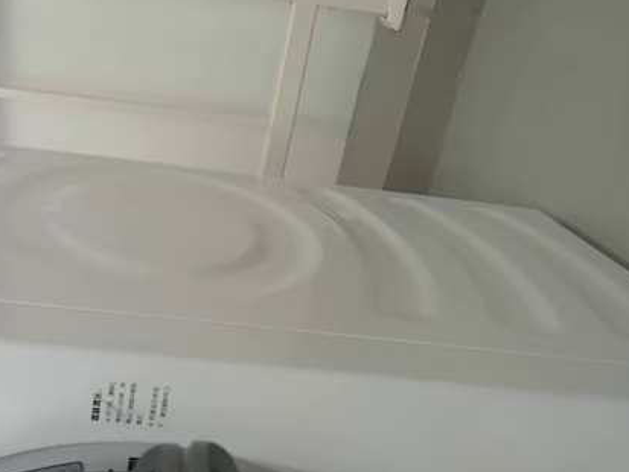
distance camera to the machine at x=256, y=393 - 447 millimetres
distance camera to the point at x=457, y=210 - 902 millimetres
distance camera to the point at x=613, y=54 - 909 millimetres
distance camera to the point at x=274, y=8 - 1437 millimetres
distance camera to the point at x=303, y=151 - 1482 millimetres
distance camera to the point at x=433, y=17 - 1224 millimetres
